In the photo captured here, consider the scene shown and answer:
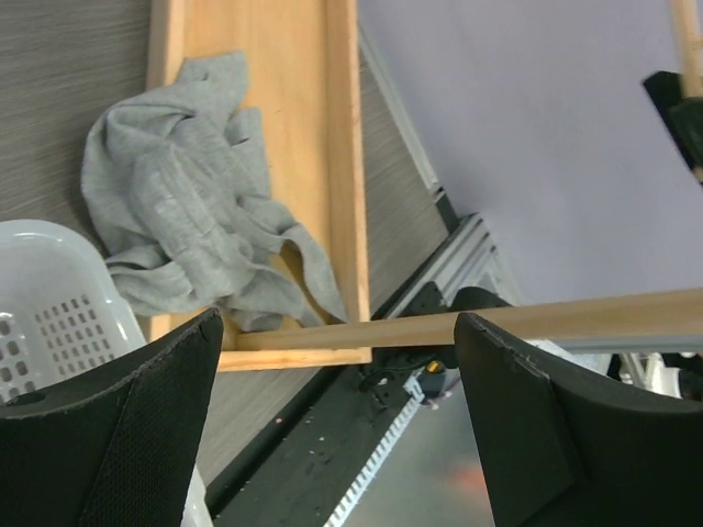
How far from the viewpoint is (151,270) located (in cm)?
31.3

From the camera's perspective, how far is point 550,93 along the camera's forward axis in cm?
63.0

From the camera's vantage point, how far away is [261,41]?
51.4 cm

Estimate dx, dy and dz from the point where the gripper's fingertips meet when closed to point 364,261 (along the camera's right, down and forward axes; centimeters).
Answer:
(1.7, -2.3, 35.3)

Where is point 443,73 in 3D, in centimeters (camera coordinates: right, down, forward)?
(14.9, -31.7, 70.4)

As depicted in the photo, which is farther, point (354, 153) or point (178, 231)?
point (354, 153)

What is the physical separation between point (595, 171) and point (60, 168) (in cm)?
68.4

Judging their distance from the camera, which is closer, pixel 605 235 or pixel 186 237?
pixel 186 237

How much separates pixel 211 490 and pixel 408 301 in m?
0.34

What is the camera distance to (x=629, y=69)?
1.838 feet

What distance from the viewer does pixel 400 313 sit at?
0.60 metres

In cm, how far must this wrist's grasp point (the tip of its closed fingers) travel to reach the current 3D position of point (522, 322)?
10.3

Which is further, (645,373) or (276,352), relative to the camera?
(645,373)

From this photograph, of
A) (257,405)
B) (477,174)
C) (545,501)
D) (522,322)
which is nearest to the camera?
(545,501)

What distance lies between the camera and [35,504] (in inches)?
2.40

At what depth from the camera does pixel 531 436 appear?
0.301ft

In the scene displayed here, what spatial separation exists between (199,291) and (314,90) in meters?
0.34

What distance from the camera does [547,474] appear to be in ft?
0.28

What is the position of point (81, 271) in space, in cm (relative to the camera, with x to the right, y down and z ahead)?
(-16.7, 0.4, 26.3)

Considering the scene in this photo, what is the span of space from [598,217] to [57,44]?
0.73 m

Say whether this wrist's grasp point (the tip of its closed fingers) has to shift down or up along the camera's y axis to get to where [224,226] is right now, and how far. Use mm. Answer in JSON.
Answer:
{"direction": "up", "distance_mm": 50}

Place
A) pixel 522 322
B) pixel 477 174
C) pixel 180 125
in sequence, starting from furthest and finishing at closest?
pixel 477 174 → pixel 180 125 → pixel 522 322

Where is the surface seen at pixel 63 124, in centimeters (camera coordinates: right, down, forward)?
(-24.5, -11.9, 36.0)

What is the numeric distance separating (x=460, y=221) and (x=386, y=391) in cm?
37.4

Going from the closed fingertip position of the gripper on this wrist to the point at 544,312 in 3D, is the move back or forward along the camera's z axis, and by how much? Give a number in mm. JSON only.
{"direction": "forward", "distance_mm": 50}

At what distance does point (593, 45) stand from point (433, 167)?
30.5 centimetres

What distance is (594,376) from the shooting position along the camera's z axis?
9.3cm
